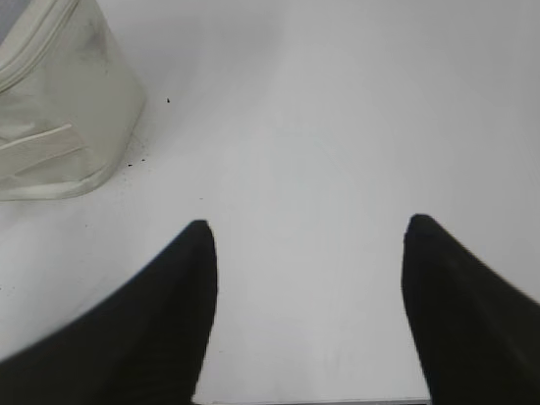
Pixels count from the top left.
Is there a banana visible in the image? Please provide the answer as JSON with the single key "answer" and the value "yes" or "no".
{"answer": "no"}
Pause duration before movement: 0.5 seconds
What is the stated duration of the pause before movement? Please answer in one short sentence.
The stated pause before movement is 0.5 seconds.
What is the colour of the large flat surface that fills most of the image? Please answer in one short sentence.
The surface is white.
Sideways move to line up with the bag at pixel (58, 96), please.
left 16.0 cm
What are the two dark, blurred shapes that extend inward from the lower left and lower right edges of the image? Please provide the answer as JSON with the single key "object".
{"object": "gripper fingers"}
